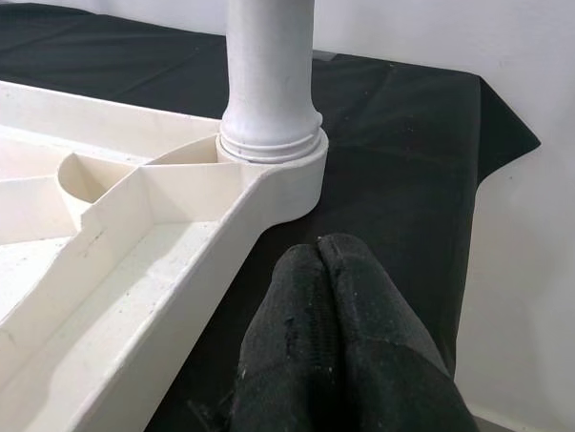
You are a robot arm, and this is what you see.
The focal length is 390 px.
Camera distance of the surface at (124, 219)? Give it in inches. 8.6 in
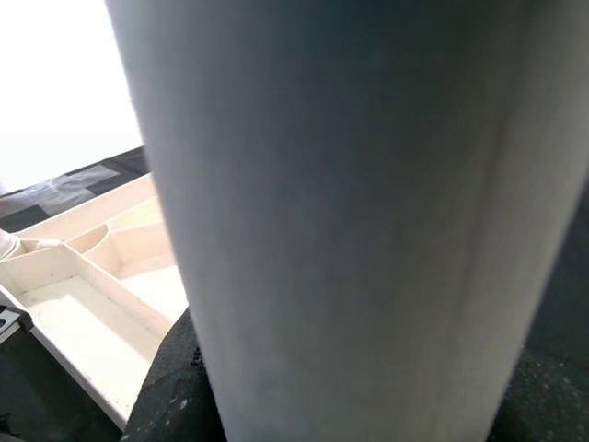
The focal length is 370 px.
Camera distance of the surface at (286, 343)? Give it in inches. 2.1 in
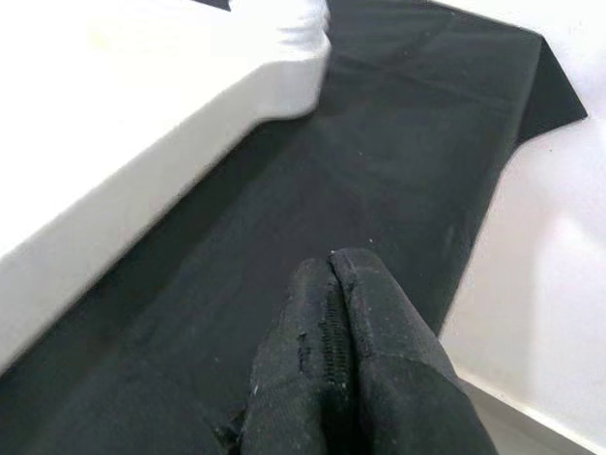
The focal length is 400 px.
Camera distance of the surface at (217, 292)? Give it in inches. 5.9 in
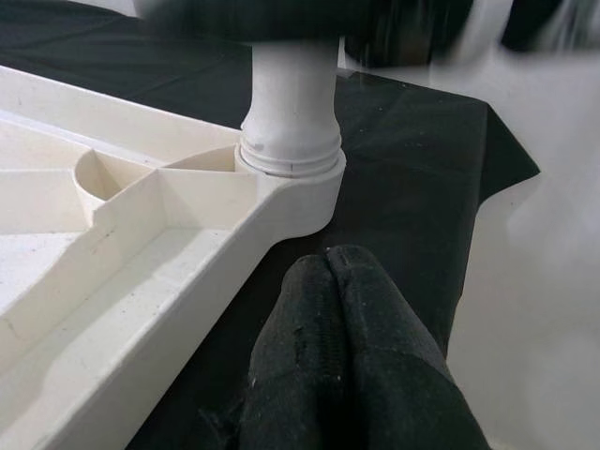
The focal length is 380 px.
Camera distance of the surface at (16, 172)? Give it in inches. 8.0 in
